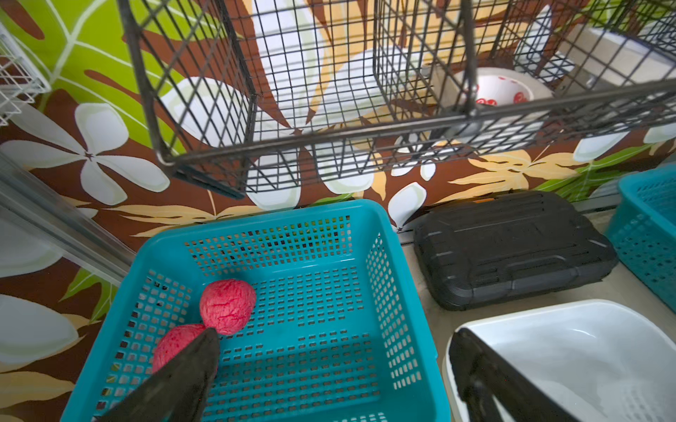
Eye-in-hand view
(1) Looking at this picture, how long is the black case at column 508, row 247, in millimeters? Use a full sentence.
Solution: The longest side of the black case at column 508, row 247 is approximately 247 millimeters.
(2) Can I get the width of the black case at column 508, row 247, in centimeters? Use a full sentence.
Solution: The real-world width of the black case at column 508, row 247 is close to 15 centimeters.
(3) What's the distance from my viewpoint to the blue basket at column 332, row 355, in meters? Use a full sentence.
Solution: The camera is separated from the blue basket at column 332, row 355 by 0.32 meters.
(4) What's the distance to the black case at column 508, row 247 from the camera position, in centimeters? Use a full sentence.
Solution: In camera coordinates, the black case at column 508, row 247 has a depth of 33 centimeters.
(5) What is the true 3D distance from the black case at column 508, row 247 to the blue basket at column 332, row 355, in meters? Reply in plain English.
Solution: Straight-line distance, the black case at column 508, row 247 to the blue basket at column 332, row 355: 0.28 meters.
